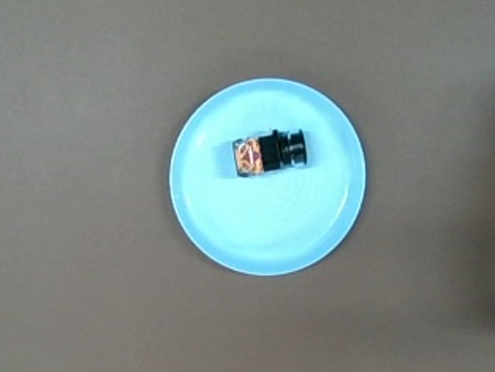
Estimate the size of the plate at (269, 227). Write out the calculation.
Physical size ≈ 18.5 cm
Opposite edges: (268, 78), (268, 274)
Size in pixels = 274 - 78 = 196 px
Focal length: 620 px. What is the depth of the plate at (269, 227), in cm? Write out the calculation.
Depth = focal length × physical size / size in pixels = 620 × 18.5 / 196 = 58.5 cm
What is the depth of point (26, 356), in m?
0.643
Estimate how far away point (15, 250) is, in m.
0.622
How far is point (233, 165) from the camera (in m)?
0.588
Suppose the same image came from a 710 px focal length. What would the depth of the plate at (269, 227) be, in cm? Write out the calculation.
Depth = focal length × physical size / size in pixels = 710 × 18.5 / 196 = 67.0 cm
